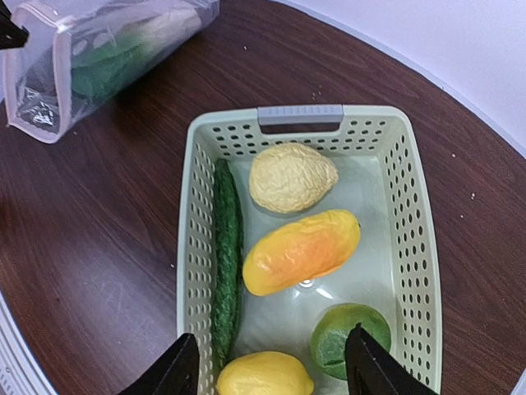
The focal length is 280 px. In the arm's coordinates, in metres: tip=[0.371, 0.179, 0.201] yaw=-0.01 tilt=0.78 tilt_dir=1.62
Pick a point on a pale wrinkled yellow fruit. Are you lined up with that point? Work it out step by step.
Pale wrinkled yellow fruit: at (267, 372)
Where the gripper would land if lowered vertically: (282, 315)
Offset right in the image ~ -0.013 m
Offset up in the image ~ -0.047 m
Image right, in the arm's axes = (cos(yaw), sin(yaw)) = (cos(-0.01), sin(-0.01)) = (1.000, -0.010)
Image up, in the arm's axes = (-sin(yaw), cos(yaw)) = (0.010, 1.000)
Move = offset right * image right + offset up * image up = -0.013 * (1.000, -0.010) + (-0.047) * (0.010, 1.000) = (-0.013, -0.047) m
New position = tip + move = (0.371, 0.179) + (-0.013, -0.047) = (0.358, 0.132) m
Distance to move = sqrt((-0.013)**2 + (-0.047)**2) = 0.049 m
Lined up (within 0.02 m)? 0.049 >= 0.02, so no
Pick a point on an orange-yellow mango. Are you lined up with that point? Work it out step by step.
Orange-yellow mango: at (307, 248)
Where the gripper would land if lowered vertically: (282, 315)
Offset right in the image ~ 0.023 m
Offset up in the image ~ 0.059 m
Image right, in the arm's axes = (cos(yaw), sin(yaw)) = (cos(-0.01), sin(-0.01)) = (1.000, -0.010)
Image up, in the arm's axes = (-sin(yaw), cos(yaw)) = (0.010, 1.000)
Move = offset right * image right + offset up * image up = 0.023 * (1.000, -0.010) + 0.059 * (0.010, 1.000) = (0.024, 0.059) m
New position = tip + move = (0.371, 0.179) + (0.024, 0.059) = (0.395, 0.238) m
Distance to move = sqrt(0.024**2 + 0.059**2) = 0.064 m
Lined up (within 0.02 m)? 0.064 >= 0.02, so no
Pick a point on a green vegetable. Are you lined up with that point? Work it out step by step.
Green vegetable: at (331, 332)
Where the gripper would land if lowered vertically: (282, 315)
Offset right in the image ~ 0.041 m
Offset up in the image ~ -0.015 m
Image right, in the arm's axes = (cos(yaw), sin(yaw)) = (cos(-0.01), sin(-0.01)) = (1.000, -0.010)
Image up, in the arm's axes = (-sin(yaw), cos(yaw)) = (0.010, 1.000)
Move = offset right * image right + offset up * image up = 0.041 * (1.000, -0.010) + (-0.015) * (0.010, 1.000) = (0.041, -0.015) m
New position = tip + move = (0.371, 0.179) + (0.041, -0.015) = (0.412, 0.164) m
Distance to move = sqrt(0.041**2 + (-0.015)**2) = 0.044 m
Lined up (within 0.02 m)? 0.044 >= 0.02, so no
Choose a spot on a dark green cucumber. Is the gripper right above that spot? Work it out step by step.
Dark green cucumber: at (227, 206)
Where the gripper would land if lowered vertically: (282, 315)
Offset right in the image ~ -0.053 m
Offset up in the image ~ 0.109 m
Image right, in the arm's axes = (cos(yaw), sin(yaw)) = (cos(-0.01), sin(-0.01)) = (1.000, -0.010)
Image up, in the arm's axes = (-sin(yaw), cos(yaw)) = (0.010, 1.000)
Move = offset right * image right + offset up * image up = -0.053 * (1.000, -0.010) + 0.109 * (0.010, 1.000) = (-0.052, 0.110) m
New position = tip + move = (0.371, 0.179) + (-0.052, 0.110) = (0.319, 0.289) m
Distance to move = sqrt((-0.052)**2 + 0.110**2) = 0.122 m
Lined up (within 0.02 m)? 0.122 >= 0.02, so no
